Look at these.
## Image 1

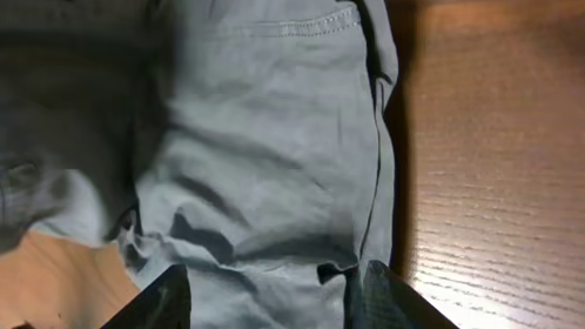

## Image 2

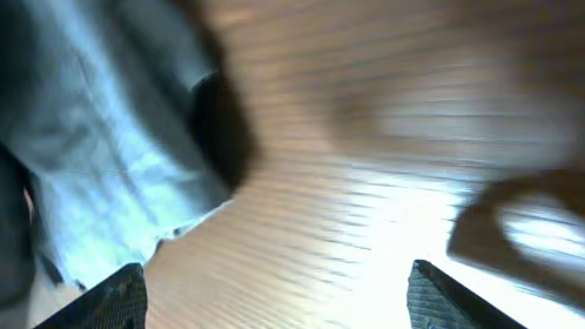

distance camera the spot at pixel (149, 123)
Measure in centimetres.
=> 13
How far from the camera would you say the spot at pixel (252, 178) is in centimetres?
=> 15
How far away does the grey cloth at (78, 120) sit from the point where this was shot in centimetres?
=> 16
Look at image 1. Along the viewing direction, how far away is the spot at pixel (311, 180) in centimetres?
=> 27
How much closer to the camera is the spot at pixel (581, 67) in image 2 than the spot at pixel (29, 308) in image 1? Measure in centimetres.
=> 53
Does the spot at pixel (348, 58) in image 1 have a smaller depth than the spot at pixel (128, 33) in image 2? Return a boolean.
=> false
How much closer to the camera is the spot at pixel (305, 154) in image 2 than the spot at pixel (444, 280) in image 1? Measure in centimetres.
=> 9
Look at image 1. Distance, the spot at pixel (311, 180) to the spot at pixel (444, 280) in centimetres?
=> 10
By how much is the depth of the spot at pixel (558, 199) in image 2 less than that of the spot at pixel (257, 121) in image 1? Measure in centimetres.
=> 20
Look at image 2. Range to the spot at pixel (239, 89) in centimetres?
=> 14
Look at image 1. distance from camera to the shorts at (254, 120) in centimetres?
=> 29
